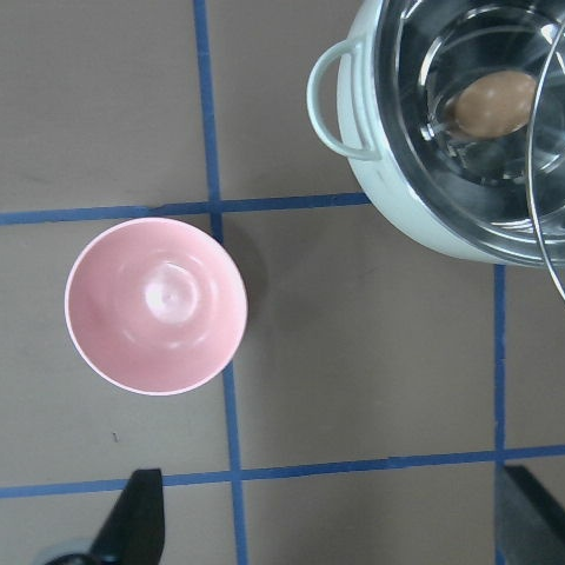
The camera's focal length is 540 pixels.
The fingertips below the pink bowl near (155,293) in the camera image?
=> Yes.
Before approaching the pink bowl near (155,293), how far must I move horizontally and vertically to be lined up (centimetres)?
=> Slide 11.7cm left and 1.9cm up.
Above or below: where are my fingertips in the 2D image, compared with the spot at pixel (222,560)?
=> The fingertips appear above the spot at pixel (222,560) in the 2D image.
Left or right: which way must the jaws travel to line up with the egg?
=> Should be right.
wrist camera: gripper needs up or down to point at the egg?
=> The answer is up.
